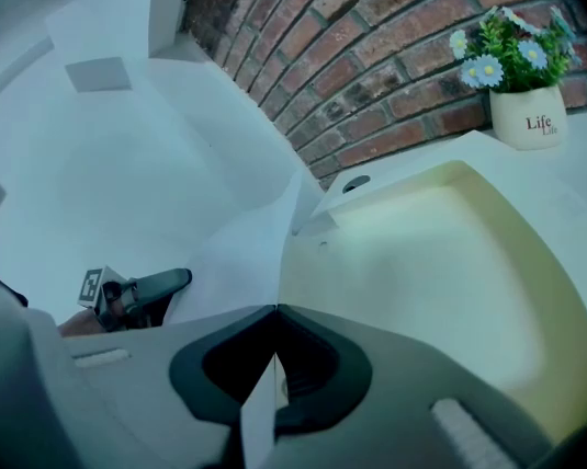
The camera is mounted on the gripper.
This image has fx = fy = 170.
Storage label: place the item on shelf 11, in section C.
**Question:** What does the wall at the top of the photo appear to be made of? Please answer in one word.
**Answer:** Brick

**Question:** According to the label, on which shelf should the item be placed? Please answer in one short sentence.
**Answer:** The item should be placed on shelf 11.

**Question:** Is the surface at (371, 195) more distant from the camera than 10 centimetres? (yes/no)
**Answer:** yes

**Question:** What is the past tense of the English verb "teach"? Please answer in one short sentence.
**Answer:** The past tense of "teach" is "taught".

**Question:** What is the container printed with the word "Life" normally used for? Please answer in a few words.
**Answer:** Holding plants or flowers

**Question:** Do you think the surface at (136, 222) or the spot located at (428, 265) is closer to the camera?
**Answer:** the spot located at (428, 265)

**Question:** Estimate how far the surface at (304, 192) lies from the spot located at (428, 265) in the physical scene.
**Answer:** about 42.6 centimetres

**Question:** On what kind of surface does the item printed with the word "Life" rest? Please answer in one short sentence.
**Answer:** It rests on a smooth, white surface.

